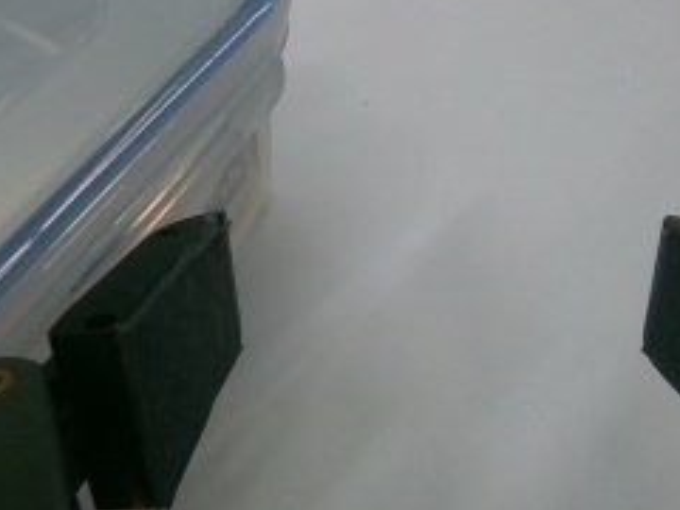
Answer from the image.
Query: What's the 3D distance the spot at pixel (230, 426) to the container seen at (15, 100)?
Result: 10.8 cm.
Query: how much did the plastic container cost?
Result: can't tell from the photo
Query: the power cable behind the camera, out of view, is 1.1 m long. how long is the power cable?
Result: the power cable is 1.1 m long.
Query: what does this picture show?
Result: a clear plastic container with a blue-edged lid sits on a plain white surface, with the two dark gripper fingers open in front.
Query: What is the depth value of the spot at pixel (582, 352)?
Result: 15.3 cm.
